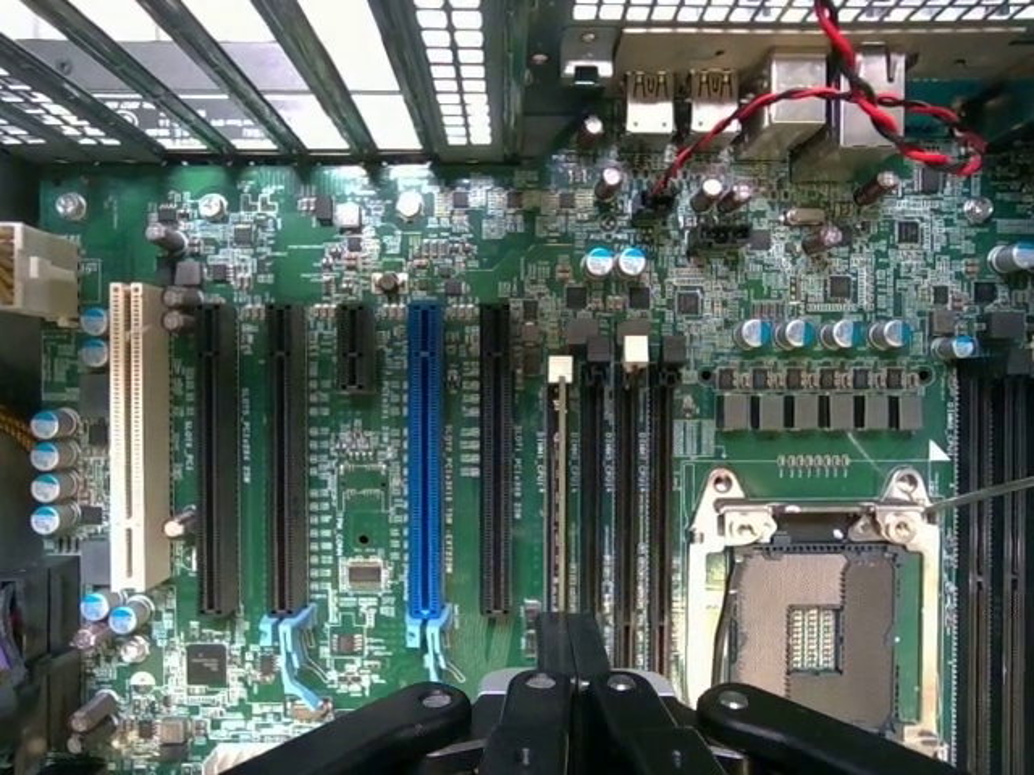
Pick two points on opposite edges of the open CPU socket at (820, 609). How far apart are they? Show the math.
Real size ≈ 7.8 cm
Opposite edges: (686, 607), (939, 611)
Apparent size = √((939 − 686)² + (611 − 607)²) = 253 px
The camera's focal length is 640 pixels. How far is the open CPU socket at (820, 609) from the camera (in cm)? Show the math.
Depth = focal length × real size / apparent size = 640 × 7.8 / 253 = 19.7 cm
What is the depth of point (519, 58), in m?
0.135
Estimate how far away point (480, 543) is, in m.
0.188
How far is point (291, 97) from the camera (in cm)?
15.1
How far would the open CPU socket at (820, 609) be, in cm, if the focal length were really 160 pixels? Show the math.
Depth = focal length × real size / apparent size = 160 × 7.8 / 253 = 4.9 cm
